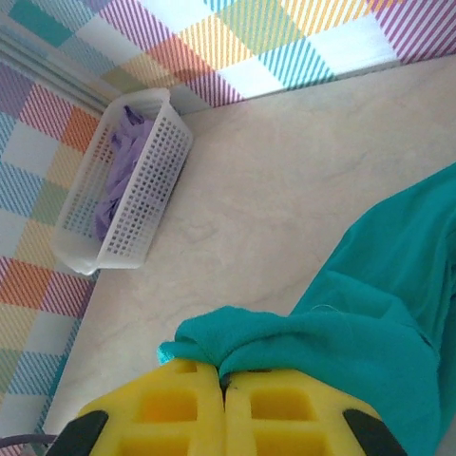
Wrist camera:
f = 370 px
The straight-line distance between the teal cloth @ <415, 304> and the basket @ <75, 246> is sixty-six centimetres.
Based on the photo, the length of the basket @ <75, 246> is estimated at thirty-four centimetres.
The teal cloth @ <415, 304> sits thirty centimetres from the camera.
